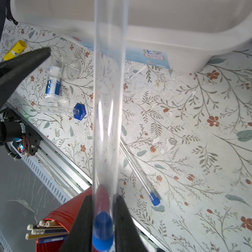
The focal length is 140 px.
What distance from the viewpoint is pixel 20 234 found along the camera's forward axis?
469mm

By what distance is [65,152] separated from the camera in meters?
0.388

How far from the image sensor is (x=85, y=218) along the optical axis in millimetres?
71

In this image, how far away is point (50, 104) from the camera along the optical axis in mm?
401

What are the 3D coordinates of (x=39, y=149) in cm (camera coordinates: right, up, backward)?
(-28.4, -7.1, -42.7)

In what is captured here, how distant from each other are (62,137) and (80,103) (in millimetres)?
112

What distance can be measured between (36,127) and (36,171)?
5.48 inches

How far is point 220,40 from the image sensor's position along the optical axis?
0.119m

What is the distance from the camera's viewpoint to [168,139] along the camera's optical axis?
0.985 feet

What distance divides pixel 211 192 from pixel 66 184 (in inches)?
13.55

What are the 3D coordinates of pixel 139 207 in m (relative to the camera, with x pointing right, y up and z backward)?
(0.027, -0.168, -0.325)

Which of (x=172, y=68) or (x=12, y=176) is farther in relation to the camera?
(x=12, y=176)

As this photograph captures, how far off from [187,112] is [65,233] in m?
0.307

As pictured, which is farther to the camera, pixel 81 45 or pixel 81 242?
pixel 81 45

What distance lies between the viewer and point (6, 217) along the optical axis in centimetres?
49.5

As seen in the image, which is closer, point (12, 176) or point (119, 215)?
point (119, 215)

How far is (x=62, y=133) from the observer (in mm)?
391

